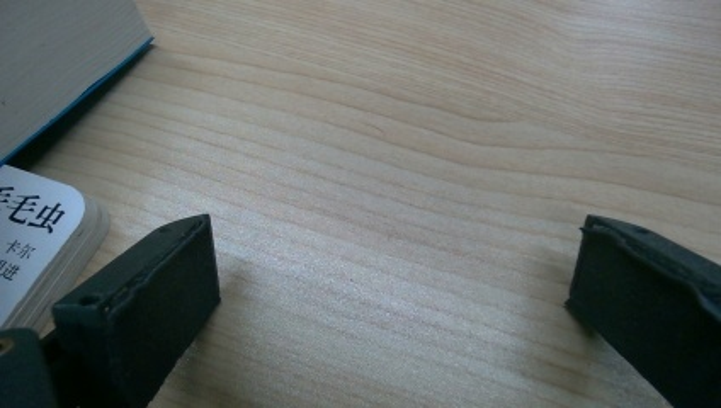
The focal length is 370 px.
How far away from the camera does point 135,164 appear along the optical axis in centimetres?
11.6

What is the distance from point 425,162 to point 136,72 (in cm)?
10.9

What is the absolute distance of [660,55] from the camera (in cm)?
13.6

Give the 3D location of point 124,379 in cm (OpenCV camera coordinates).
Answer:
(-3.7, 2.8, 5.8)

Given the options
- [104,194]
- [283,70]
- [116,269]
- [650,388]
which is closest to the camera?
[116,269]

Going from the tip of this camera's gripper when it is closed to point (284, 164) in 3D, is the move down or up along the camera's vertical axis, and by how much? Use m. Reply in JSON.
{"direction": "up", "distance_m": 0.021}

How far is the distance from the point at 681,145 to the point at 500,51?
0.217 ft

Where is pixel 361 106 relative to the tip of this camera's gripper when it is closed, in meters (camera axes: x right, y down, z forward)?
(-0.008, -0.042, 0.014)

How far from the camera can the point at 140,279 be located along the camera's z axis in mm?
62

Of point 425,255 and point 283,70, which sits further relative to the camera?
point 283,70

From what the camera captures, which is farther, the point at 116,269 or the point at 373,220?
the point at 373,220

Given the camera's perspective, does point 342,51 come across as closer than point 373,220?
No

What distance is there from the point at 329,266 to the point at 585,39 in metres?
0.13

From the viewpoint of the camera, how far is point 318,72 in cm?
13.3

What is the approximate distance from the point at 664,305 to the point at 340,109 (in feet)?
0.32

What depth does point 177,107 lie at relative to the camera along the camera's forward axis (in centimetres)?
12.6

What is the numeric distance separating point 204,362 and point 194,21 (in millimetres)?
128

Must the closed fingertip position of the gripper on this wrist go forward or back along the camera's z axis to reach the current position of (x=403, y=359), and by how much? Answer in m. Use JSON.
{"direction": "back", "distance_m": 0.022}

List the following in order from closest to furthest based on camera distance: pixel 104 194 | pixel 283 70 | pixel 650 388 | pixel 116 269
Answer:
pixel 116 269 < pixel 650 388 < pixel 104 194 < pixel 283 70

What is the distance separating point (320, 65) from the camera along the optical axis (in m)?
0.13

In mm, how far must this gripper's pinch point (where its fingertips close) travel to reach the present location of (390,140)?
30

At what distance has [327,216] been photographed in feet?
0.35

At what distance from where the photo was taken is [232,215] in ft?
0.35

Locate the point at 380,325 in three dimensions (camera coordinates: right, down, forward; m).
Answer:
(0.005, 0.031, 0.094)

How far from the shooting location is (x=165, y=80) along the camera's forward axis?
0.432 feet

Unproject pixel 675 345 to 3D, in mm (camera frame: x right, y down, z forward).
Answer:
(54, 24, 63)

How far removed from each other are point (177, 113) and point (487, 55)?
113 millimetres
